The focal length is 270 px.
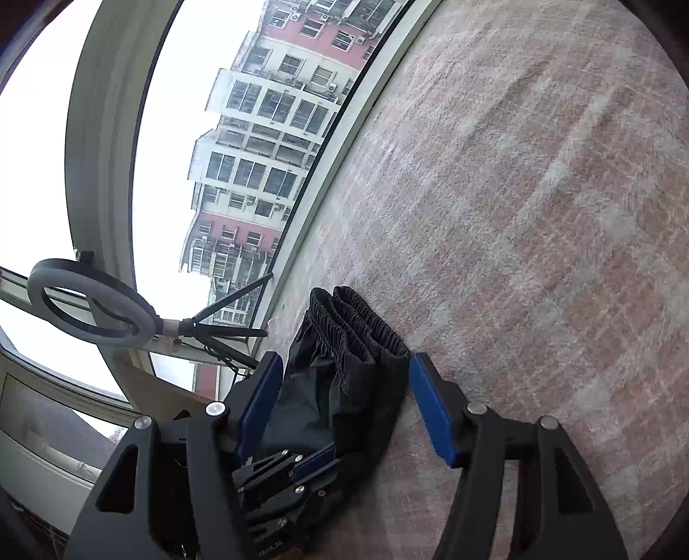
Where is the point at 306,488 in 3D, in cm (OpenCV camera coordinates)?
(-2.5, 13.1, 13.6)

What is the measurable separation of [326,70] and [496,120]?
0.260 metres

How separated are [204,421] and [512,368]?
11.6cm

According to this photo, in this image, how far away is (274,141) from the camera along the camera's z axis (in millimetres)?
321

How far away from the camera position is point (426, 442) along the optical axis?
0.123m

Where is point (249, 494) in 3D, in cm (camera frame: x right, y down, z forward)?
(-7.6, 16.4, 15.3)

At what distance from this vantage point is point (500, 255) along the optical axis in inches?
4.27

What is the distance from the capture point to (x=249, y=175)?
1.148 feet

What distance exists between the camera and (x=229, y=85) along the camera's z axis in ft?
0.806

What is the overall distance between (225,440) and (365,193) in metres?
0.232

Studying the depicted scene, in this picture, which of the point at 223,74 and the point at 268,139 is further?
the point at 268,139

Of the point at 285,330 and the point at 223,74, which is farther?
the point at 285,330

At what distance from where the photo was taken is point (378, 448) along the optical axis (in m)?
0.151

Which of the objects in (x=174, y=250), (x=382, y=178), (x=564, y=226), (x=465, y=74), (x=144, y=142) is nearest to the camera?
(x=564, y=226)

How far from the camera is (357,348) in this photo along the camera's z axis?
176mm

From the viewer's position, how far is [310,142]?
333 mm

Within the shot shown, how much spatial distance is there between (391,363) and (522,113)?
0.540 ft

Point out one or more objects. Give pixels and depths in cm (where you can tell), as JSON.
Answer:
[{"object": "tripod", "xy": [91, 302]}, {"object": "waistband", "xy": [358, 328], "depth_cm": 19.0}]
